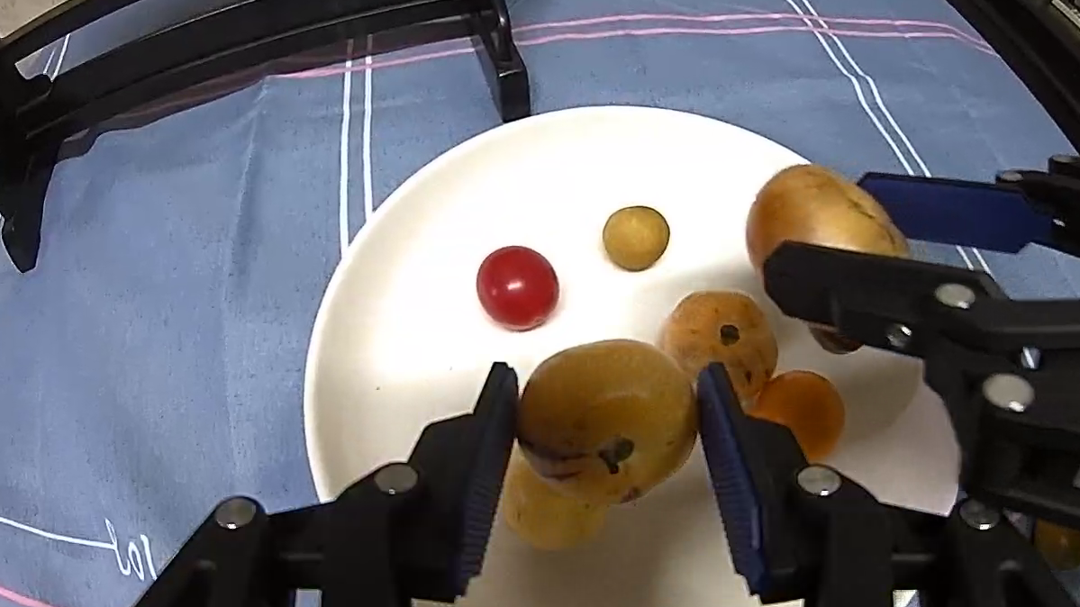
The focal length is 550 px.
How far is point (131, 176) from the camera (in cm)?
23.6
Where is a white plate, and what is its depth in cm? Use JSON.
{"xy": [390, 348], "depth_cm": 19.6}
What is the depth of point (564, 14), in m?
0.34
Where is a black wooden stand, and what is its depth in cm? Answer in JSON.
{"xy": [264, 5], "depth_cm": 25.2}
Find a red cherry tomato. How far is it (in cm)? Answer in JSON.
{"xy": [518, 286], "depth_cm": 20.2}
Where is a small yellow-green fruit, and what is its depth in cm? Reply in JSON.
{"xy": [635, 237], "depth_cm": 22.8}
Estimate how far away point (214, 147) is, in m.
0.26
